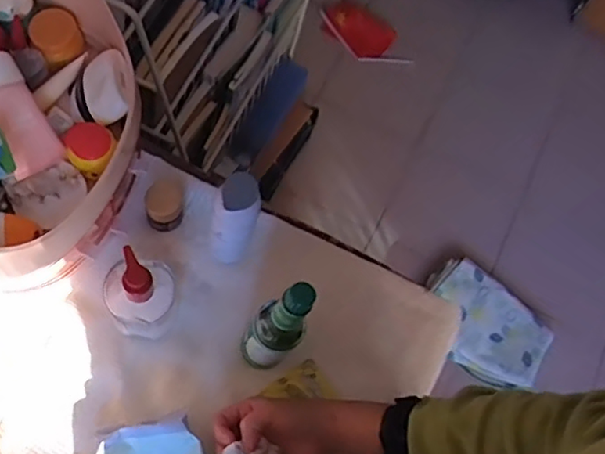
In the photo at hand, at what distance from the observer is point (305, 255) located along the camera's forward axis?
2.346 ft

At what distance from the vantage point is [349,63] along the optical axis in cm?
180.6

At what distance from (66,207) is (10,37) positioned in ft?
0.58

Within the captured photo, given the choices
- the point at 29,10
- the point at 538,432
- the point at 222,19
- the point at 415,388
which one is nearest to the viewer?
the point at 538,432

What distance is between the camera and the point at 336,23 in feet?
5.83

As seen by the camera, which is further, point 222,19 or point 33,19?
point 222,19

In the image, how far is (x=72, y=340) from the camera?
2.089 ft

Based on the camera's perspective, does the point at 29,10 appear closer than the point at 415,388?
Yes

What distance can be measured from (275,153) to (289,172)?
0.13 m

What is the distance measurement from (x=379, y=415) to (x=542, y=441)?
0.15 metres

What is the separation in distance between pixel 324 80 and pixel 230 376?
1156mm

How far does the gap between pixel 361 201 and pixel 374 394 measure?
962 mm

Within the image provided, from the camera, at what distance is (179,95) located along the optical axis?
1013 mm

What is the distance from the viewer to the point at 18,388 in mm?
608

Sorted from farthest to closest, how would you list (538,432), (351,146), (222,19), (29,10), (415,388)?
(351,146) → (222,19) → (415,388) → (29,10) → (538,432)

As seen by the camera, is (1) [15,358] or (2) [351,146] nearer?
(1) [15,358]

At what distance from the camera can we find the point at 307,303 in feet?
1.53

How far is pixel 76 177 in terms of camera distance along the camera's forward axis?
551 millimetres

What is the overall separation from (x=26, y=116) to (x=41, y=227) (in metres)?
0.11

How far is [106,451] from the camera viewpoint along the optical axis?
1.925 feet

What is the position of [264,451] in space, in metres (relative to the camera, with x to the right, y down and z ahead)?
(-0.039, 0.219, 0.592)

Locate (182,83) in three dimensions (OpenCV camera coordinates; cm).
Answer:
(-20.1, -24.1, 99.9)

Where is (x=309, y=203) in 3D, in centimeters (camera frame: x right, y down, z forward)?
(1.1, -6.0, 156.3)
